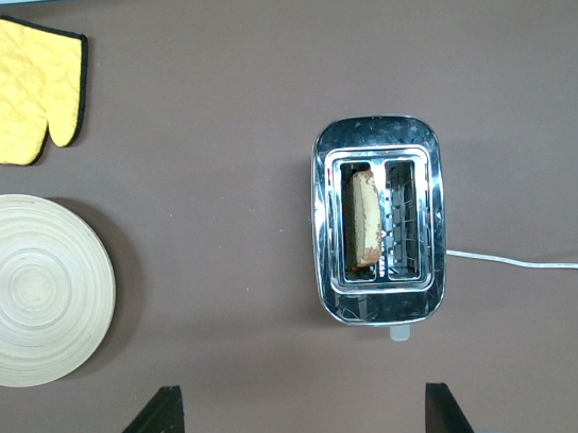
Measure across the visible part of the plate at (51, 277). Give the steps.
True size ~ 28.4 cm
Opposite edges: (52, 202), (52, 380)
Apparent size = 380 - 202 = 178 px
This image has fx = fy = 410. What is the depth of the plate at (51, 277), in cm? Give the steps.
Depth = focal length * true size / apparent size = 410 * 28.4 / 178 = 65.4 cm
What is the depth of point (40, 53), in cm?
65.4
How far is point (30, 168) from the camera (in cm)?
67.4
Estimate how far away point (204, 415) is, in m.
0.673
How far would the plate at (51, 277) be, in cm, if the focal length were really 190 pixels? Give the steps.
Depth = focal length * true size / apparent size = 190 * 28.4 / 178 = 30.3 cm
